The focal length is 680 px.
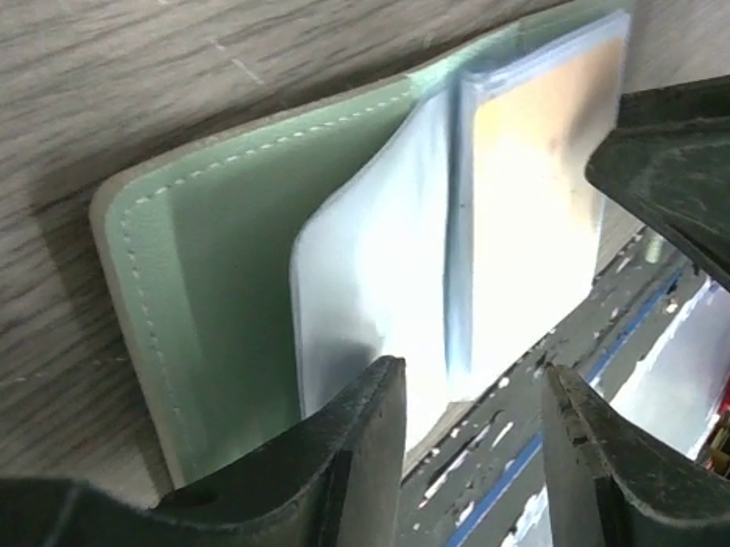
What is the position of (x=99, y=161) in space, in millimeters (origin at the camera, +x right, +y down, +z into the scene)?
(-34, -15, 95)

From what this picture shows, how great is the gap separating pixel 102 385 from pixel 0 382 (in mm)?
15

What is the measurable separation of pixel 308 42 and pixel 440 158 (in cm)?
4.1

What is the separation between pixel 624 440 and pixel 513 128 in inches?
3.30

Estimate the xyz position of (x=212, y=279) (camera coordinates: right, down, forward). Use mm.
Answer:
(-23, 1, 111)

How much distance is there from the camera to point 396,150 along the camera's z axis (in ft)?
0.42

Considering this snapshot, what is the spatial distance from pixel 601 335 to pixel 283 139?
223 mm

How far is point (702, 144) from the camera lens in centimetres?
14.2

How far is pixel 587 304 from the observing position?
261 mm

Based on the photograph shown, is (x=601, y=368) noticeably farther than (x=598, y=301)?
Yes

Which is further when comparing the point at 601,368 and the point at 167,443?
the point at 601,368

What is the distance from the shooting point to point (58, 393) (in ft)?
0.34

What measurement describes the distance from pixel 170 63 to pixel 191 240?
2.5cm

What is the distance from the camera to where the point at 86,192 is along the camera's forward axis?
0.10 metres

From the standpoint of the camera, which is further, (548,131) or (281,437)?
(548,131)

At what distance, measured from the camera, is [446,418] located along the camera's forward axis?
0.673ft

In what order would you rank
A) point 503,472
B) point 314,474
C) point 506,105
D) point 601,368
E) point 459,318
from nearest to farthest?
point 314,474 → point 506,105 → point 459,318 → point 503,472 → point 601,368

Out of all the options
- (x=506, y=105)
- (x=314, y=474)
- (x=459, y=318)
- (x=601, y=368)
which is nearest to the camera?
(x=314, y=474)

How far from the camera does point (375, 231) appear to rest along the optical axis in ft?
0.44

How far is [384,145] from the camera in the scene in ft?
0.42

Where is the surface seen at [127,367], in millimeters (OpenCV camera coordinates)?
(-36, 15, 112)

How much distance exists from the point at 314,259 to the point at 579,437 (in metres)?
0.06

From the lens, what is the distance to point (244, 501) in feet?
0.24
